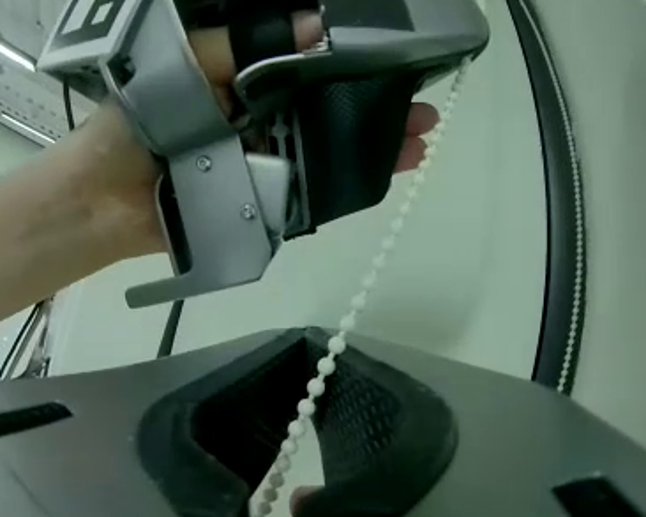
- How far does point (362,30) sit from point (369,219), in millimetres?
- 251 millimetres
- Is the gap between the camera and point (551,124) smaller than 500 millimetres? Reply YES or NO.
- YES
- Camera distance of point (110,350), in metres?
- 0.55 metres
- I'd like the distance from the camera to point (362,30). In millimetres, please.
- 75 millimetres
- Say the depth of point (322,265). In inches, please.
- 13 inches
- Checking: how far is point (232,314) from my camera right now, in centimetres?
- 41 centimetres
